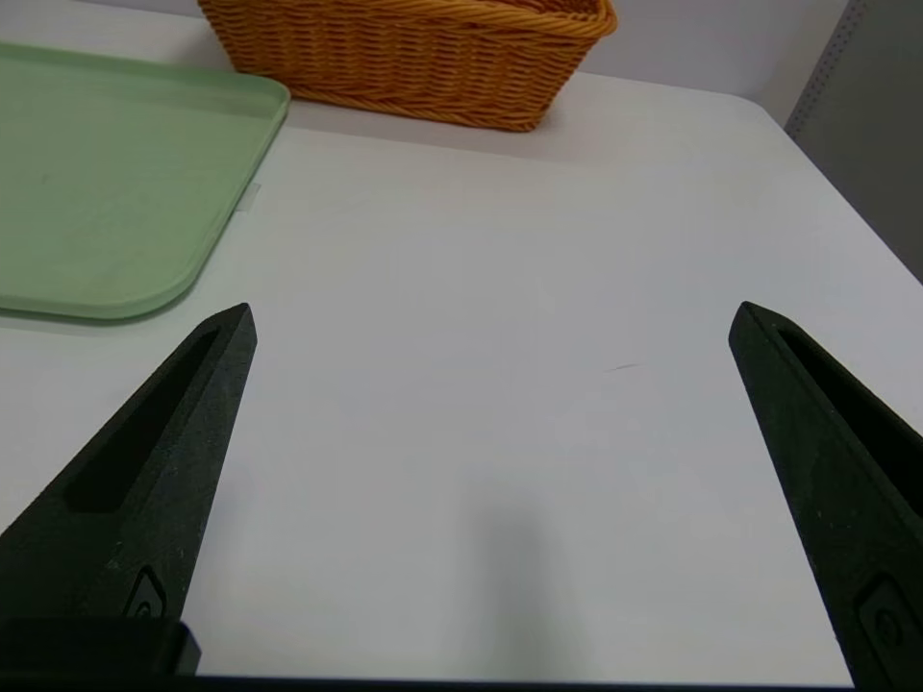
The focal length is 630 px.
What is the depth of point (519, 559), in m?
0.20
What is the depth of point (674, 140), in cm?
48.8
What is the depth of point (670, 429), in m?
0.26
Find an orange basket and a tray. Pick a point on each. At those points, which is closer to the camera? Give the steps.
Orange basket: at (412, 48), depth: about 41.3 cm
Tray: at (8, 173), depth: about 33.3 cm
Compare the depths: 33.3 < 41.3
Closer to the camera: tray
